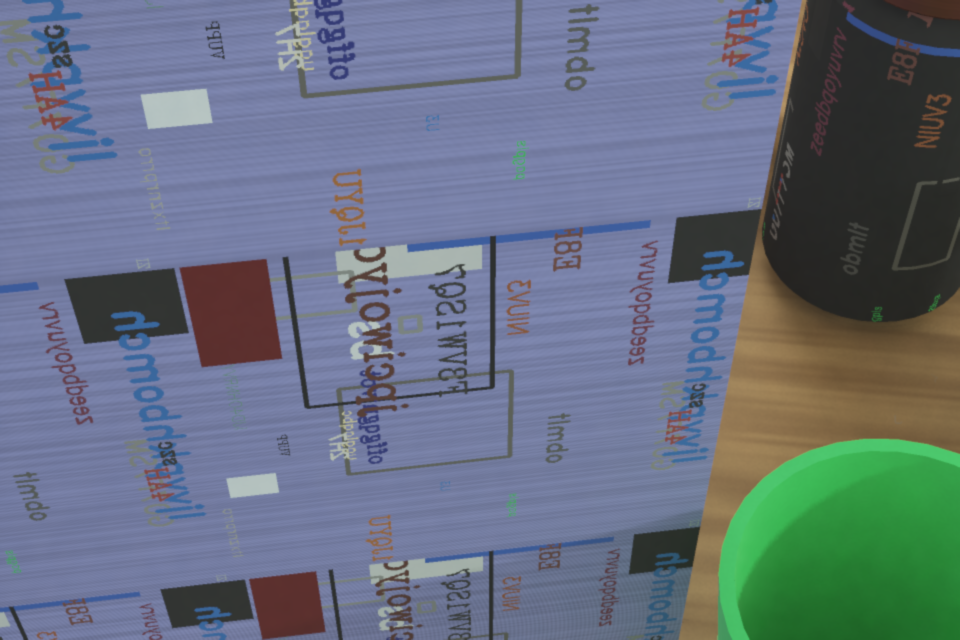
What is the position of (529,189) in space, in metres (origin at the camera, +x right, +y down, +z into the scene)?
(0.007, -0.020, 0.248)

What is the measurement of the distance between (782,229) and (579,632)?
16.2cm

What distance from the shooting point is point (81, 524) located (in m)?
0.302

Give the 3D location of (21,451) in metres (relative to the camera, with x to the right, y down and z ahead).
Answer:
(-0.078, 0.023, 0.282)

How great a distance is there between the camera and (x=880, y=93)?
0.412 m

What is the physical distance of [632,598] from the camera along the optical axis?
13.86 inches

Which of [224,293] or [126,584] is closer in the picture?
[224,293]

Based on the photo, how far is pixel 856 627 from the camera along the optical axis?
14.81 inches

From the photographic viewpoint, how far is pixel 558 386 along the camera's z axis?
28.8 cm

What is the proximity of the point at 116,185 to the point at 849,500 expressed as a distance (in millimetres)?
177

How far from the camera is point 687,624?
42.3 centimetres

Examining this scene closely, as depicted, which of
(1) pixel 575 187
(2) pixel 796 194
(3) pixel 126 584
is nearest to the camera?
(1) pixel 575 187

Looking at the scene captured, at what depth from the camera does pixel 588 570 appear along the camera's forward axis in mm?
340

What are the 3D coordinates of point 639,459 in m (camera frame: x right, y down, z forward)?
(0.030, 0.026, 0.310)

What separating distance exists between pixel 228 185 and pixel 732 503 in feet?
0.793

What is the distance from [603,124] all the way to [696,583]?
0.218 m

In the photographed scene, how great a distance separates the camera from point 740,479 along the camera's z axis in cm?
45.0

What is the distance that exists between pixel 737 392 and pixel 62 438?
237 millimetres

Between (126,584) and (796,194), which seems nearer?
(126,584)

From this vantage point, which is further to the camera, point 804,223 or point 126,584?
point 804,223

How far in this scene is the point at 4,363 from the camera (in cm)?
26.4

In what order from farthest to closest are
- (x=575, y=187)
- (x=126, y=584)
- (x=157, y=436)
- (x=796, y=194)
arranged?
(x=796, y=194) > (x=126, y=584) > (x=157, y=436) > (x=575, y=187)
